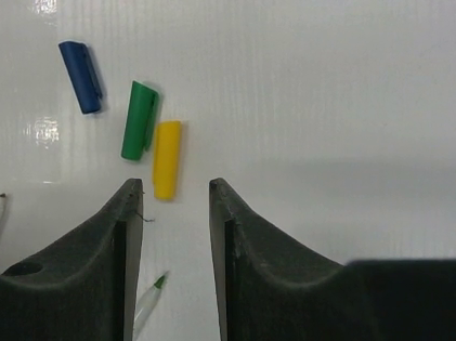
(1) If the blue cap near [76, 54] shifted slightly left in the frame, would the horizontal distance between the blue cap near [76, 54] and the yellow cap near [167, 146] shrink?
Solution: No
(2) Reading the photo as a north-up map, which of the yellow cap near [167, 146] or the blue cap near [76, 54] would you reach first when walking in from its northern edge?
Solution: The blue cap
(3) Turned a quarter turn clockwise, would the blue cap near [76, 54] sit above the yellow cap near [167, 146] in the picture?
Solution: Yes
